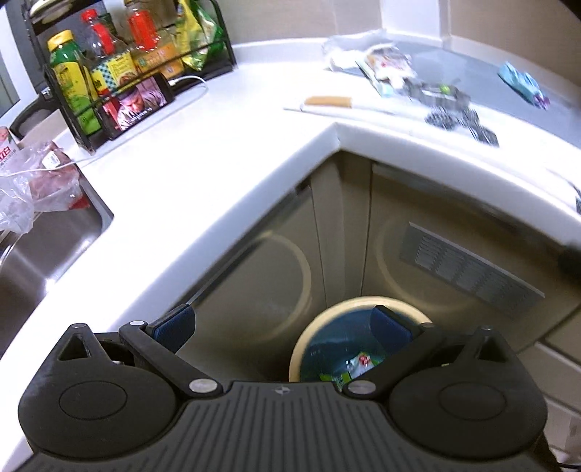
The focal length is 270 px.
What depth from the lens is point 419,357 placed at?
0.234 ft

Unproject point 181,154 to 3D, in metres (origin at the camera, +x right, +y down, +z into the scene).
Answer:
(-0.127, -0.108, 0.301)

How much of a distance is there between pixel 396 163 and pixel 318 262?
200 millimetres

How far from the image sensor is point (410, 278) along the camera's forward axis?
0.419m

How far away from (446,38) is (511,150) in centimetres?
49.6

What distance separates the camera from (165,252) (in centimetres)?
19.5

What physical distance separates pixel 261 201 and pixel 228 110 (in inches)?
8.36

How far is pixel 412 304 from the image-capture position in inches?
18.47

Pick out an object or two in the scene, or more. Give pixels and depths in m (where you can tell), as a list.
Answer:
- trash bin [308, 334]: 0.478 m
- blue packet [522, 85]
- table [203, 152]: 0.291 m
- crumpled wrapper [357, 365]: 0.613 m

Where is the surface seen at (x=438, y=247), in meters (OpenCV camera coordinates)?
(0.205, 0.003, 0.328)

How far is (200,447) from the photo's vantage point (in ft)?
0.132

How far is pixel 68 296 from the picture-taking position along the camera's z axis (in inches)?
7.41

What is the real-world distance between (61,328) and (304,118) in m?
0.334

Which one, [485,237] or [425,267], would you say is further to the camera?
[425,267]

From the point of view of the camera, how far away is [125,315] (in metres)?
0.170

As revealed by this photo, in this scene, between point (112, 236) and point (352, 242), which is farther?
point (352, 242)

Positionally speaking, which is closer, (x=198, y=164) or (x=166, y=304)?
(x=166, y=304)

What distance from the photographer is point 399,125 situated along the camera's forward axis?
24.2 centimetres
